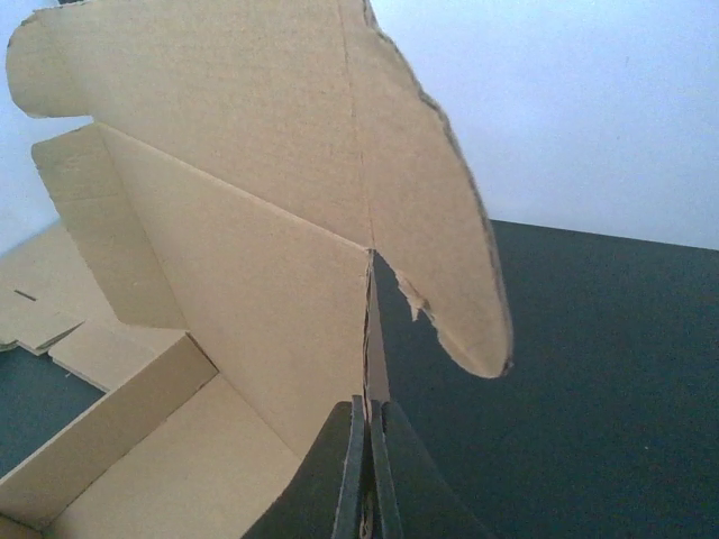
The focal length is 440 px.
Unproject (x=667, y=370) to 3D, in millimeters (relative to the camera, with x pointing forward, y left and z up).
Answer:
(365, -262, -83)

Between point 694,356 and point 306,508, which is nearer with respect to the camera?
point 306,508

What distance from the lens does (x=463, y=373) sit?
39.4cm

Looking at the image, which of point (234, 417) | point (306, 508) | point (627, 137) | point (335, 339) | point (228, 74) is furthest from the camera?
point (627, 137)

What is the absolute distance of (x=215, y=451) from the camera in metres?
0.367

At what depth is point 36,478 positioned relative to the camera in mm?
332

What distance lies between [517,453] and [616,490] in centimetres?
6.6

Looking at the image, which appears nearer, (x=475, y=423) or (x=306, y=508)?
(x=306, y=508)

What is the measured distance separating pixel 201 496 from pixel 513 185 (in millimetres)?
485

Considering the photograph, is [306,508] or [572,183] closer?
[306,508]

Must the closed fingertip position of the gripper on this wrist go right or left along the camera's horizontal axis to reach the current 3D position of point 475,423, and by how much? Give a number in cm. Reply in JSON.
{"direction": "right", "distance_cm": 9.5}

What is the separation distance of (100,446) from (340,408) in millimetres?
365

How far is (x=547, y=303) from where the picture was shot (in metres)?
0.445

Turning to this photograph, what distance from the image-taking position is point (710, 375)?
1.165 ft

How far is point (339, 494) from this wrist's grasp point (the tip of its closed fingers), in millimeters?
37

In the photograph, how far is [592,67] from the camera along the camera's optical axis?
445 mm

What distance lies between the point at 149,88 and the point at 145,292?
8.73 inches

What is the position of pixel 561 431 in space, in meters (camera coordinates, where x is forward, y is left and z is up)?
(0.337, -0.160, -0.124)

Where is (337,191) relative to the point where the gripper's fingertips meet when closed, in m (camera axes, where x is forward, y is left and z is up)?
(0.014, 0.007, 0.053)

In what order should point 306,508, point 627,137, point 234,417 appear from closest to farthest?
point 306,508
point 234,417
point 627,137

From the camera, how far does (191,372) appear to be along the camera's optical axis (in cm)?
40.3

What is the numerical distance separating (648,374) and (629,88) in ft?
0.935

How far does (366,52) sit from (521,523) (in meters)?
0.318

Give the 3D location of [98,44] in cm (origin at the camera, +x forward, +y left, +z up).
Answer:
(19.9, 11.8, 10.4)

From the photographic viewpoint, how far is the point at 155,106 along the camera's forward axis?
0.180 metres

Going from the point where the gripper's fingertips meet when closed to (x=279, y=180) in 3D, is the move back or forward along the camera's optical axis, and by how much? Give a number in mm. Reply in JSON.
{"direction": "forward", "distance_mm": 33}

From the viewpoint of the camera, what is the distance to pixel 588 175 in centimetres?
51.1
